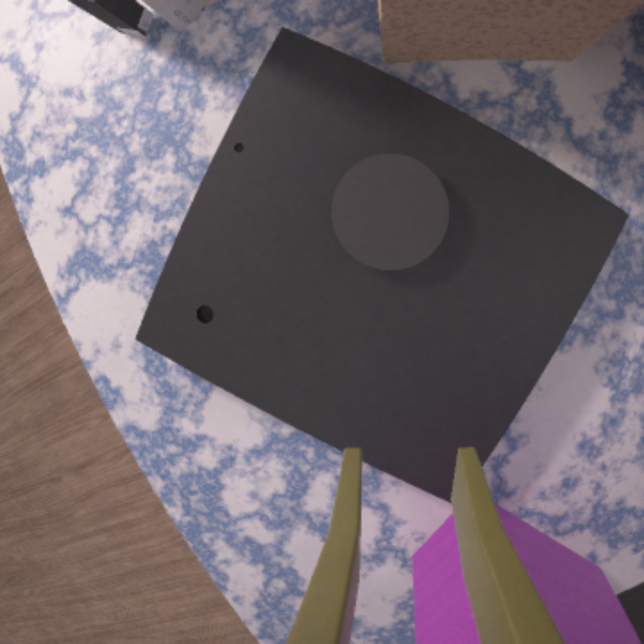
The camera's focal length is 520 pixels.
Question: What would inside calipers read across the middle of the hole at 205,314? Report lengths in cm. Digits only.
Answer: 1.0

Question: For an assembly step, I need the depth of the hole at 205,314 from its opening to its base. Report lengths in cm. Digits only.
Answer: 0.8

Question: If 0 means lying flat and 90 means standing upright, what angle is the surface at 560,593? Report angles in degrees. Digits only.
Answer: 90

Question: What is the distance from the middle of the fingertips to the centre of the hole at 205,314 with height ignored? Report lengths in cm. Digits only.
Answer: 10.0

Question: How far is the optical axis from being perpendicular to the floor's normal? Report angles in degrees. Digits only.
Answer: 76

